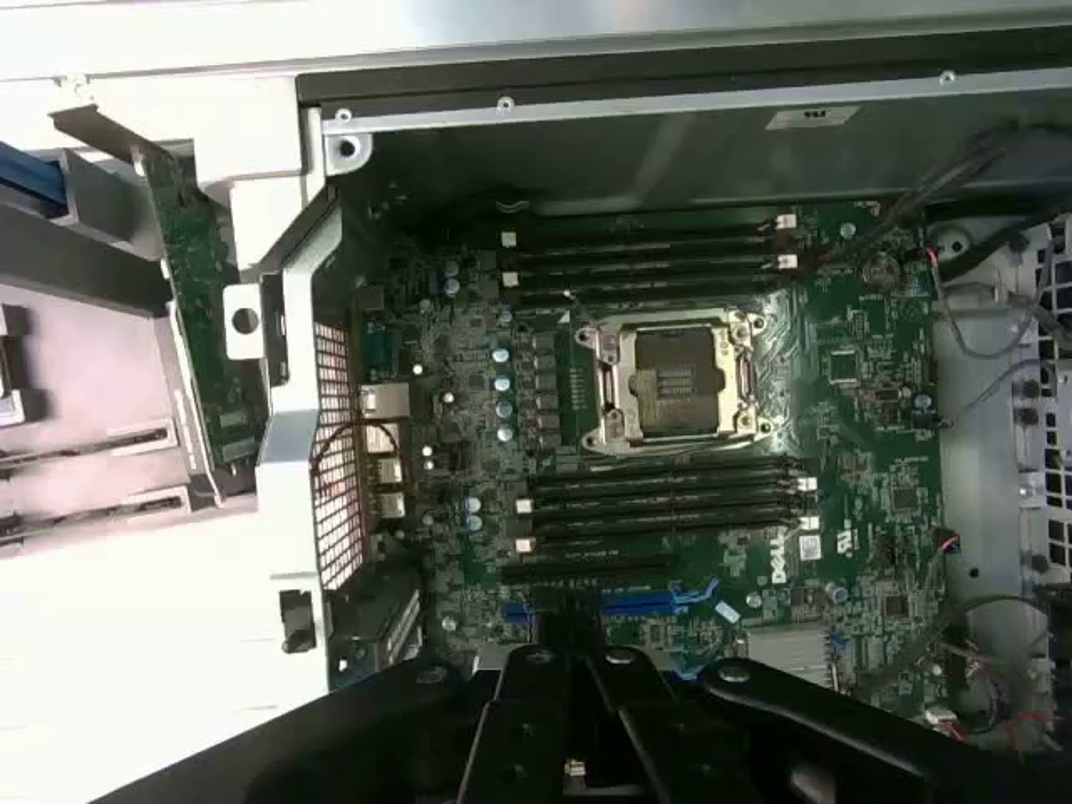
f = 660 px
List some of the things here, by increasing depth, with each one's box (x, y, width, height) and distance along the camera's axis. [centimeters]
1. black cable: [821, 122, 251, 141], 26.4 cm
2. green circuit board card: [136, 146, 130, 323], 31.0 cm
3. silver CPU socket: [575, 308, 199, 148], 35.1 cm
4. black cable: [928, 240, 127, 120], 35.1 cm
5. blue expansion slot: [501, 580, 216, 45], 35.1 cm
6. green computer motherboard: [353, 203, 588, 485], 35.1 cm
7. black cable: [943, 281, 129, 69], 35.2 cm
8. black cable: [854, 595, 195, 105], 35.3 cm
9. black cable: [958, 672, 47, 63], 36.0 cm
10. black cable: [940, 196, 132, 87], 36.3 cm

